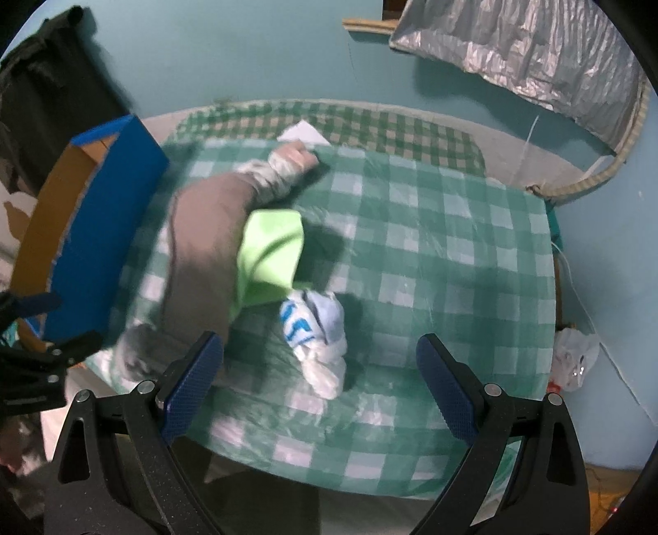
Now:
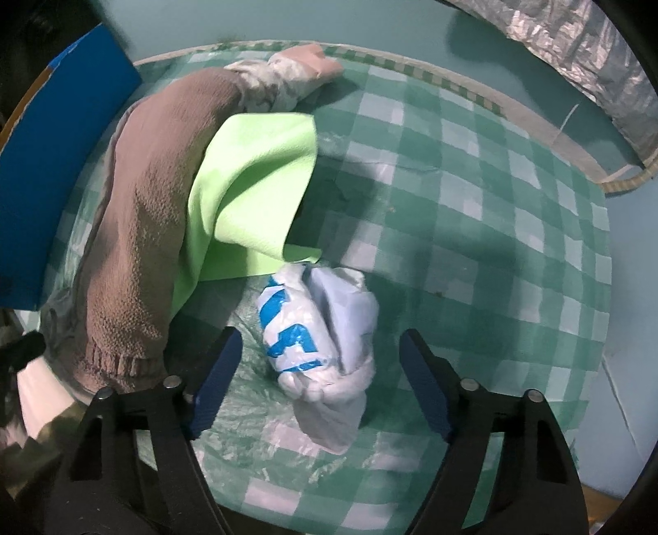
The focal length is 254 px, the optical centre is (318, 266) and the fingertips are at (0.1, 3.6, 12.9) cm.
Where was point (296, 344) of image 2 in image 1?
[301, 328]
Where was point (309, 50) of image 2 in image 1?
[294, 147]
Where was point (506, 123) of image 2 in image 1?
[444, 171]
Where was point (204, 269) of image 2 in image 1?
[243, 299]
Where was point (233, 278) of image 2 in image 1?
[262, 303]
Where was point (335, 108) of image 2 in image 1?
[316, 189]
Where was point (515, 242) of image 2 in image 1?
[446, 261]
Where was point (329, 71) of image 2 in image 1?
[309, 165]
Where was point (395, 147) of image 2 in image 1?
[356, 212]
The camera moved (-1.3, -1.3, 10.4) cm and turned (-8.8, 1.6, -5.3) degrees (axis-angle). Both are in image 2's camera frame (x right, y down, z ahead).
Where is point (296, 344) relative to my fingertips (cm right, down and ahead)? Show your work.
Same point in image 1: (301, 328)
Lens distortion: small
Without the rotation = (301, 328) rotated by (8.8, -1.6, 5.3) degrees = (291, 286)
Disparity in y = 286 − 344 = -58 px
Pixels from centre = 286 − 266 = 20 px
Depth = (focal length × move down − pixels from centre × move ahead) ÷ disparity = (254 × (-1.3) − 20 × 10.4) ÷ (-58) = (-330.2 − 208) ÷ (-58) = -538.2 ÷ (-58) = 9.3 cm
Right of the camera ≈ -0.8 cm
Down from the camera ≈ 3.0 cm
Offset = (right, down, depth) − fingertips = (-0.8, 3.0, 9.3) − (0.1, 3.6, 12.9) = (-0.9, -0.6, -3.6) cm
If I closed now, would that point be between the fingertips? maybe
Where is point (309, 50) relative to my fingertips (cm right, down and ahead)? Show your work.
Same point in image 1: (294, 147)
Lens distortion: too large to triangulate
Depth by eye ≈ 14.6 cm
Right of the camera ≈ -0.7 cm
Down from the camera ≈ -16.9 cm
Offset = (right, down, depth) − fingertips = (-0.7, -16.9, 14.6) − (0.1, 3.6, 12.9) = (-0.8, -20.5, 1.7) cm
If I closed now, would that point be between the fingertips? no
